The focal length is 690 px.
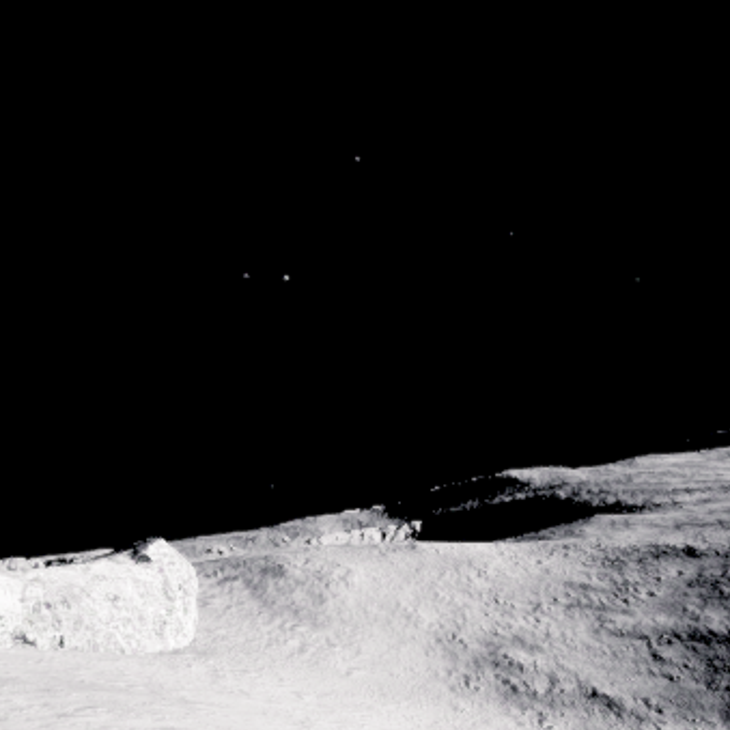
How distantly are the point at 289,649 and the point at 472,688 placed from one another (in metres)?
14.4

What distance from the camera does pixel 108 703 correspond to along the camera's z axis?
1069 inches

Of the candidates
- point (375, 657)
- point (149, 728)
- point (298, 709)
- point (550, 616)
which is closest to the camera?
point (149, 728)

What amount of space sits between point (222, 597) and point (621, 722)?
37.9 meters

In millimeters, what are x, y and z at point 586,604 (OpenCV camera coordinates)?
(22102, 24183, 63425)

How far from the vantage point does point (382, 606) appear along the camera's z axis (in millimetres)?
63387

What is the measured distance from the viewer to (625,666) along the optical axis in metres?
47.9

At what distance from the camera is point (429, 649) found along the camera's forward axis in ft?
178

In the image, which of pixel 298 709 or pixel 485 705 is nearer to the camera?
pixel 298 709

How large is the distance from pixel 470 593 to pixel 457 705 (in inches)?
1010

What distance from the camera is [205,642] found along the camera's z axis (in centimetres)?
5042

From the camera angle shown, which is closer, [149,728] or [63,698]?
[149,728]

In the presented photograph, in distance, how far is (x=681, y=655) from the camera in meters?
48.0

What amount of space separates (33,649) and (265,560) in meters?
39.2

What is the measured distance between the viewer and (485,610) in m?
63.6

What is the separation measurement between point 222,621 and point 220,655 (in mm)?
9173

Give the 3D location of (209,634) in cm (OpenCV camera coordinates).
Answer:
(-1166, 2104, 5289)

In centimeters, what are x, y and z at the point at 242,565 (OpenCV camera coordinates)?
(-1293, 2239, 7557)

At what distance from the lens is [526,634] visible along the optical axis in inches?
2231

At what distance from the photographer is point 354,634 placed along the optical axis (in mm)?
56559

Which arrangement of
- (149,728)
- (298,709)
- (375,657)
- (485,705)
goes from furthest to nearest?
(375,657) > (485,705) > (298,709) > (149,728)

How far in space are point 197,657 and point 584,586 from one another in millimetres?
42393

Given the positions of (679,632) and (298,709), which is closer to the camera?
(298,709)
